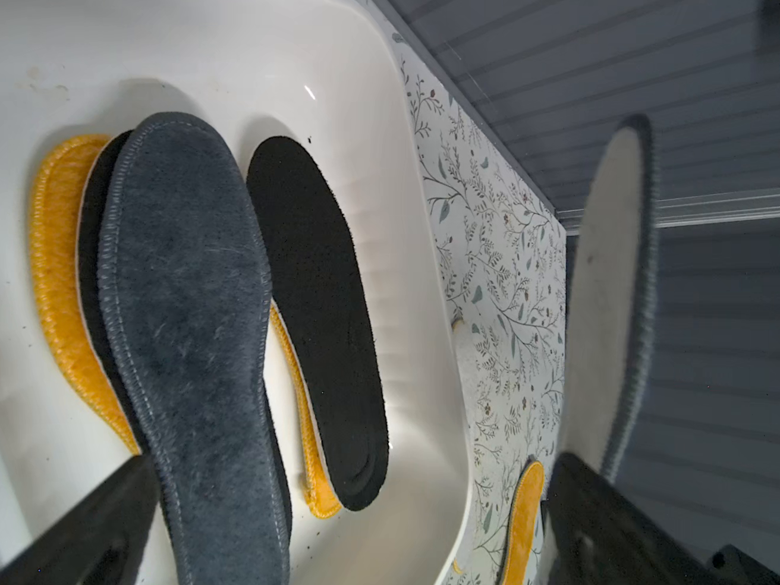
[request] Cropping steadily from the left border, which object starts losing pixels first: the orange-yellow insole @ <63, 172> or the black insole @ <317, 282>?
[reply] the orange-yellow insole
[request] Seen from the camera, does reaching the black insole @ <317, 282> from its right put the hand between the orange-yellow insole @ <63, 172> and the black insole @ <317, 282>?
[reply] no
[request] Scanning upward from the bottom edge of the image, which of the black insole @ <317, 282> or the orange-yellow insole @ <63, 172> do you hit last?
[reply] the orange-yellow insole
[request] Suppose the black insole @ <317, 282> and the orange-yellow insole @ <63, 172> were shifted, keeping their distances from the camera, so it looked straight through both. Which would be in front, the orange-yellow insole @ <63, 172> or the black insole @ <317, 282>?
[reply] the orange-yellow insole
